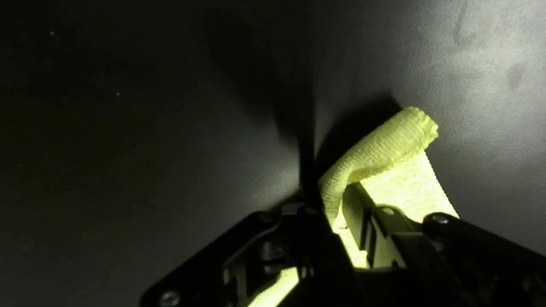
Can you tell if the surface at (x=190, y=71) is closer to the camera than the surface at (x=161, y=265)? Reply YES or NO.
YES.

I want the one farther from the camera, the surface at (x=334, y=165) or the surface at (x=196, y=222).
The surface at (x=196, y=222).

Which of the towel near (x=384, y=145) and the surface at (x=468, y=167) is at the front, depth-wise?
The towel near (x=384, y=145).

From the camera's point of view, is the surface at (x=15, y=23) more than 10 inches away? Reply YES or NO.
NO.

